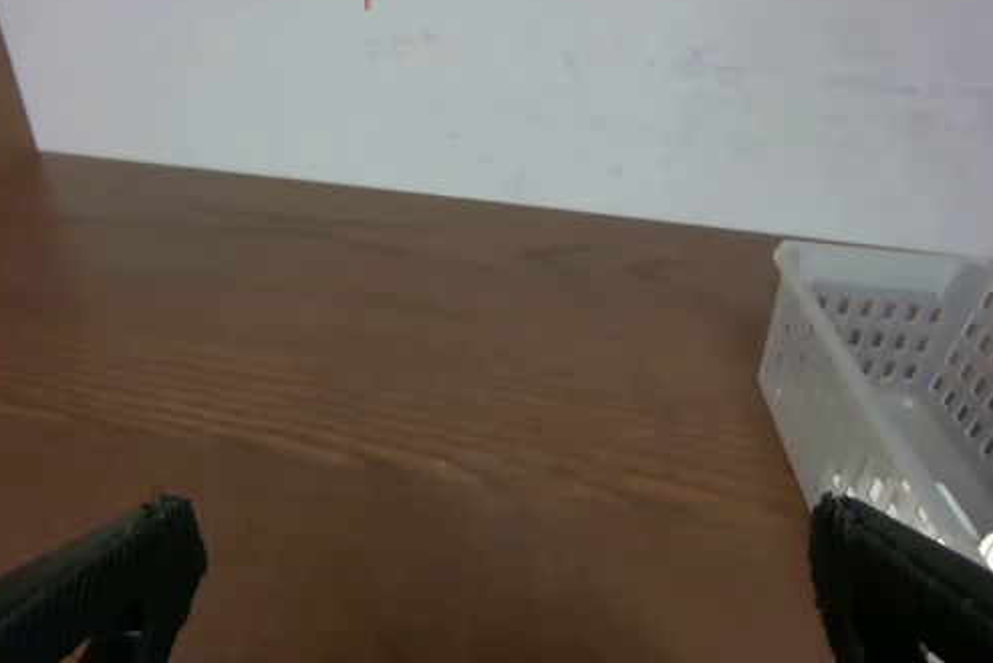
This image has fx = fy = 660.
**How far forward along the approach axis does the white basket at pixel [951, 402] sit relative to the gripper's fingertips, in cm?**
That'd be 25 cm.

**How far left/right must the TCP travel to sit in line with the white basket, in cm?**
27 cm to the right or so.

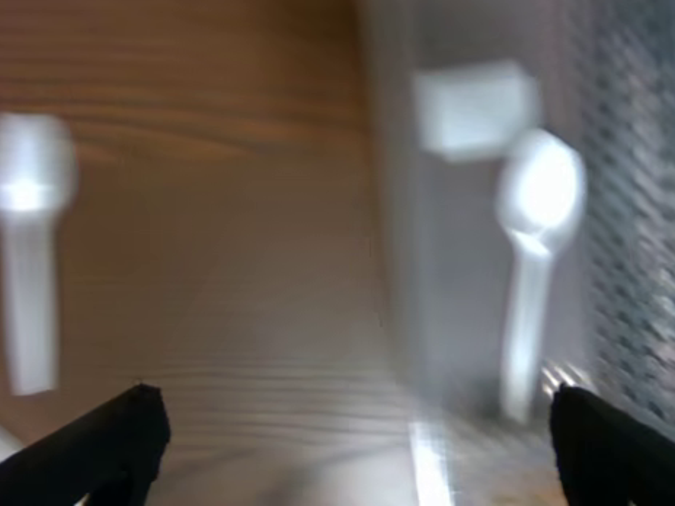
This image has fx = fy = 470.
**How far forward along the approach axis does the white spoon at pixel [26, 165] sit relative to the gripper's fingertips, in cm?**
That'd be 20 cm.

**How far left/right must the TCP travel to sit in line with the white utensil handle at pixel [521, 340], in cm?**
10 cm to the right or so.

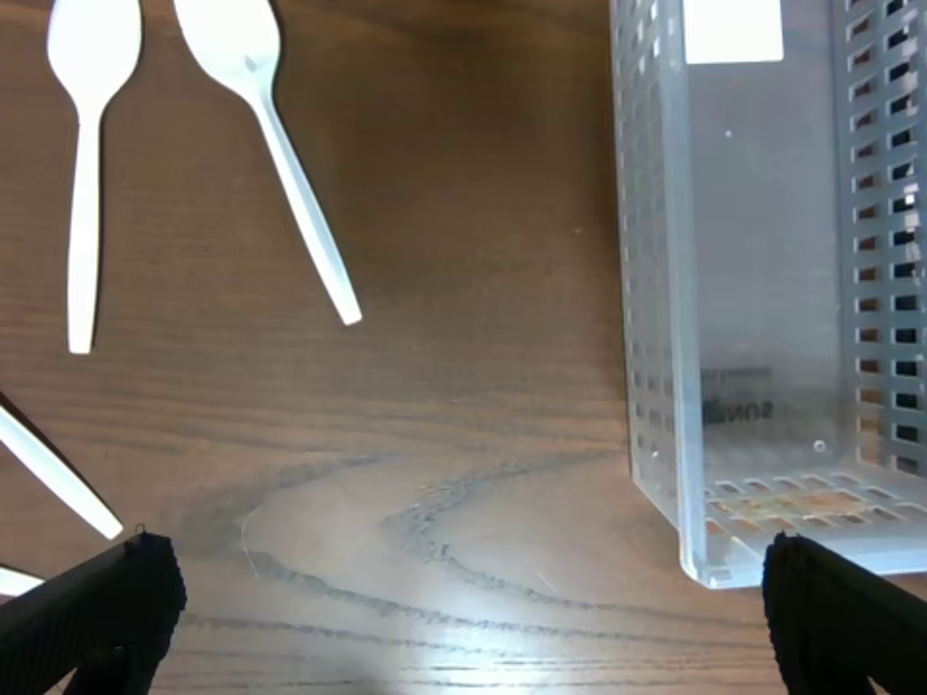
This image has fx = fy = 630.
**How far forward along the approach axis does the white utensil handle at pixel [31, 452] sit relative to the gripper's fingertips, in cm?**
That'd be 15 cm.

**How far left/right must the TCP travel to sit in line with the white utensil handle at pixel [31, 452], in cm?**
19 cm to the left or so.

